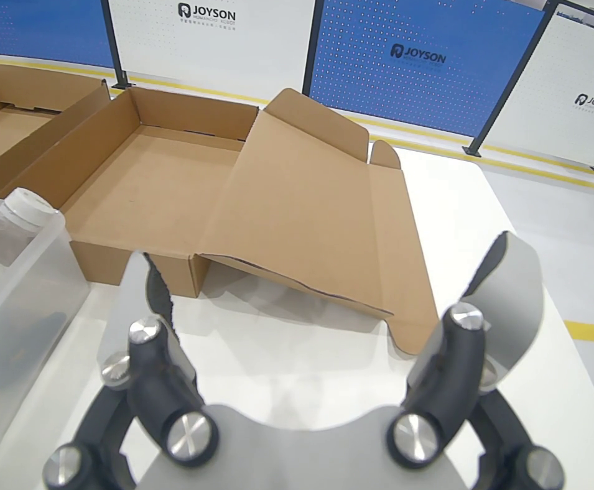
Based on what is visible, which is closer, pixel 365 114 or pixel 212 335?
pixel 212 335

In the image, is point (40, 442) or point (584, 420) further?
point (584, 420)

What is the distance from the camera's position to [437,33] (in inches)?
74.24

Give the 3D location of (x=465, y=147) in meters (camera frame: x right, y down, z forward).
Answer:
(1.397, -0.804, 2.372)

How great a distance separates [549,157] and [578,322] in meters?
1.780

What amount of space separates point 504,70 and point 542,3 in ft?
1.441

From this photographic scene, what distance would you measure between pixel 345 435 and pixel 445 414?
23 mm

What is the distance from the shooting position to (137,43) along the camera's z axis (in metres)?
2.185

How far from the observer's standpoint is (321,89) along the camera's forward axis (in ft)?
7.507

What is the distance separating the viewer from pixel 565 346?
1.069ft

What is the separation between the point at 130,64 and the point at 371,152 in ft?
8.668

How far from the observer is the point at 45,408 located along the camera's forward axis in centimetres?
23.1

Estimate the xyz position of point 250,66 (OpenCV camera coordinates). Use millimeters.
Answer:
(-351, -1366, 2229)

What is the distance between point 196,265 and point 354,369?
0.179 metres

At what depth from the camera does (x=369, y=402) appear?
0.266 m

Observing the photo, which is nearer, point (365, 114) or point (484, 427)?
point (484, 427)

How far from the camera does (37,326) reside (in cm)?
24.1

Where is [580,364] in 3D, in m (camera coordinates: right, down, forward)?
(0.323, 0.137, 0.314)

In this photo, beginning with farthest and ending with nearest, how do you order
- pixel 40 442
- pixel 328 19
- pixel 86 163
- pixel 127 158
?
pixel 328 19 → pixel 127 158 → pixel 86 163 → pixel 40 442

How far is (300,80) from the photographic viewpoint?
2262 mm

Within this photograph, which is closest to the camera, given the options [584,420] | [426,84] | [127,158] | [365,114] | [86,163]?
[584,420]

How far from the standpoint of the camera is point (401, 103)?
7.471 feet

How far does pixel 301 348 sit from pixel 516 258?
0.235m
